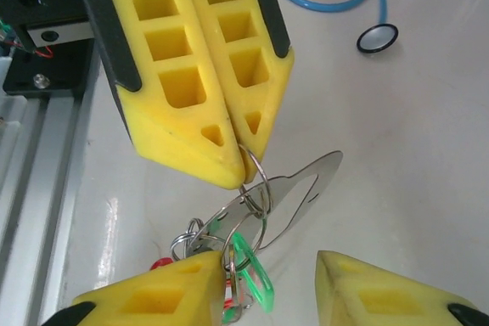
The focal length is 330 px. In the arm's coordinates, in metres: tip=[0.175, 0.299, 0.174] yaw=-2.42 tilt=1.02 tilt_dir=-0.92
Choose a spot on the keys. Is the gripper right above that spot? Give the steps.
Keys: pixel (304, 189)
Going straight down, the gripper lands at: (244, 317)
Gap right in the image ≈ 0.047 m
Gap up in the image ≈ 0.099 m
Image right, in the arm's axes = (cos(yaw), sin(yaw)) = (cos(-2.42), sin(-2.42)) = (-0.751, -0.661)
Image up, in the arm's axes = (-sin(yaw), cos(yaw)) = (0.661, -0.751)
Move = gap right × image right + gap up × image up = 0.047 × (-0.751, -0.661) + 0.099 × (0.661, -0.751) = (0.030, -0.105) m
Target = tip + move = (0.175, 0.299) + (0.030, -0.105) = (0.205, 0.194) m
Length of the move = √(0.030² + (-0.105)²) = 0.109 m
Lined up (within 0.02 m)? 0.109 ≥ 0.02, so no
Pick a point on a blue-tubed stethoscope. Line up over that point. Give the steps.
Blue-tubed stethoscope: pixel (376, 38)
Going straight down, the gripper lands at: (244, 317)
Gap right in the image ≈ 0.135 m
Gap up in the image ≈ 0.282 m
Image right, in the arm's axes = (cos(yaw), sin(yaw)) = (cos(-2.42), sin(-2.42)) = (-0.751, -0.661)
Image up, in the arm's axes = (-sin(yaw), cos(yaw)) = (0.661, -0.751)
Move = gap right × image right + gap up × image up = 0.135 × (-0.751, -0.661) + 0.282 × (0.661, -0.751) = (0.085, -0.301) m
Target = tip + move = (0.175, 0.299) + (0.085, -0.301) = (0.260, -0.002) m
Length of the move = √(0.085² + (-0.301)²) = 0.313 m
Lined up before the move (within 0.02 m)? 0.313 ≥ 0.02, so no
